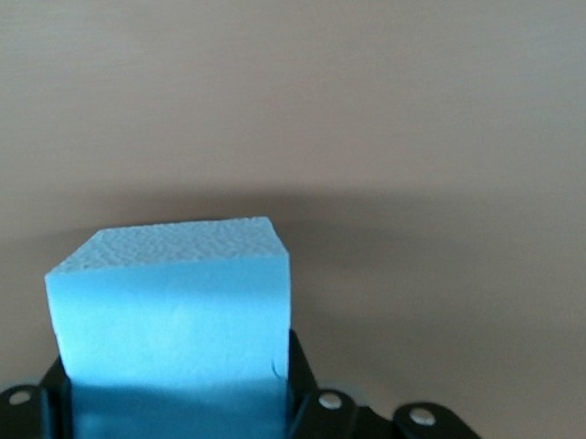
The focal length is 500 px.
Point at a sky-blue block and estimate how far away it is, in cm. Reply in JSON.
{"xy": [170, 314], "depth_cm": 12.0}
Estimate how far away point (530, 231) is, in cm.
21.1
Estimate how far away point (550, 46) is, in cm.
20.4
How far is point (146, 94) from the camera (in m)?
0.192
